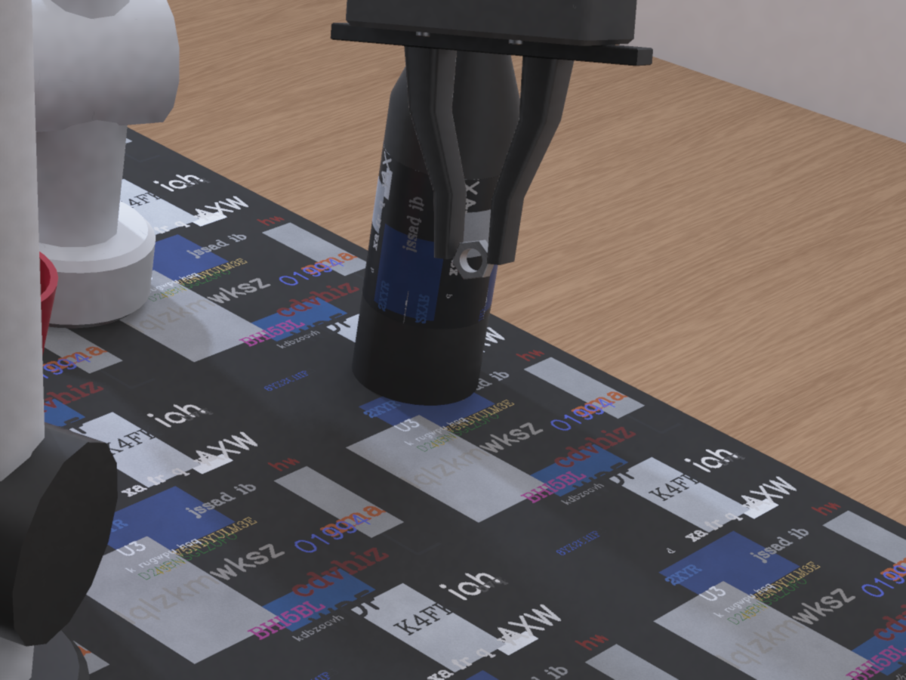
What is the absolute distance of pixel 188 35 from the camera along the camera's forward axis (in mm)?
4132

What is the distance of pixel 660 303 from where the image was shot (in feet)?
11.750

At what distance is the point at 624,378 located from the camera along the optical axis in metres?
3.392

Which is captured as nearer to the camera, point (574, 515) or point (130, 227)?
point (574, 515)

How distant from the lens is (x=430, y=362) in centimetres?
132.4

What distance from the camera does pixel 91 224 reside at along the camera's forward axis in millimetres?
1347

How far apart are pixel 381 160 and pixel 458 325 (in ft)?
0.271

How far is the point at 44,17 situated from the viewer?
1.294 metres

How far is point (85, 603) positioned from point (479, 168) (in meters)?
0.273

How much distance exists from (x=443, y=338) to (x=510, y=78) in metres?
0.124

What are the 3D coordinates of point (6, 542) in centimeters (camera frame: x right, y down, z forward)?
(-14.9, 6.8, 96.9)

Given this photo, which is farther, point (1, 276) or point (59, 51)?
point (59, 51)

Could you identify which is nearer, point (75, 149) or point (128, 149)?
point (75, 149)

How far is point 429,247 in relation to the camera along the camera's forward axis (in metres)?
1.297

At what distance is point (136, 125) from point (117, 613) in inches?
107.25

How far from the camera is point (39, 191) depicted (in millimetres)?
1337

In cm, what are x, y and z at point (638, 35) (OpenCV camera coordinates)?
(27.5, -45.1, 431.5)
